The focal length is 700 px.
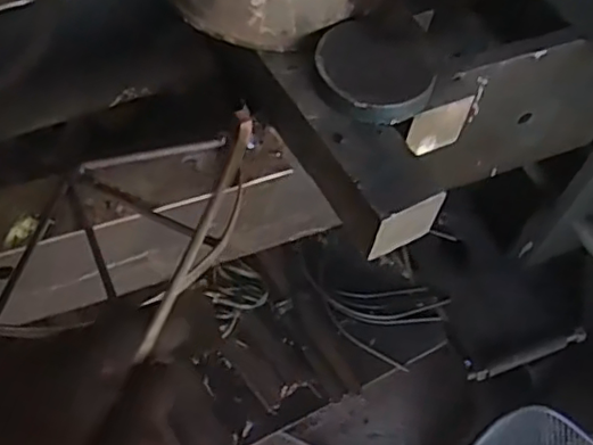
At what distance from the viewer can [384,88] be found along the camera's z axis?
0.450 metres

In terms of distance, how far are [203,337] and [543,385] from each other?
60.8cm

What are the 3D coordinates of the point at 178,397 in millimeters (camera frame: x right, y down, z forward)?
(-162, 240, 952)

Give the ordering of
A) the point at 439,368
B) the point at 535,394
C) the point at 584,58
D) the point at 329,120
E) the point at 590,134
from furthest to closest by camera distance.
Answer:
1. the point at 439,368
2. the point at 535,394
3. the point at 590,134
4. the point at 584,58
5. the point at 329,120

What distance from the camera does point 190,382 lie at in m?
0.971

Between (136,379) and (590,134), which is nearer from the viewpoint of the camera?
(136,379)

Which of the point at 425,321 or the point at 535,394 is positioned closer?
the point at 425,321

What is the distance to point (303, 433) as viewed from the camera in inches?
52.90

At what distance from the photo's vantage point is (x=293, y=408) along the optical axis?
0.959 metres

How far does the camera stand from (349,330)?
3.427ft

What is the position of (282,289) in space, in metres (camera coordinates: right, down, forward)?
(-0.021, 0.101, 1.049)

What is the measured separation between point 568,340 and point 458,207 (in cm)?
26.6

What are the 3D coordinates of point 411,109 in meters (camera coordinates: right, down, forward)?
(0.074, -0.073, 0.457)

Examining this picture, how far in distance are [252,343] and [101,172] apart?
0.576m

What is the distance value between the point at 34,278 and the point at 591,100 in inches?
21.02

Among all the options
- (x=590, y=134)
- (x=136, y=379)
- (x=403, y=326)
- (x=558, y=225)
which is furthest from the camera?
(x=403, y=326)

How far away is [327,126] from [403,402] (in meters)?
1.006

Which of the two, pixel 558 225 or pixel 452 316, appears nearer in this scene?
pixel 558 225

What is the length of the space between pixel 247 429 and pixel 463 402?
49.8 cm

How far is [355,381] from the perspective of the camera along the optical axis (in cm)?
98.0

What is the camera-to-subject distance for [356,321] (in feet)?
3.450

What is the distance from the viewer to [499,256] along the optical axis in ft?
3.628

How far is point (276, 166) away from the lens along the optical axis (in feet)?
1.582
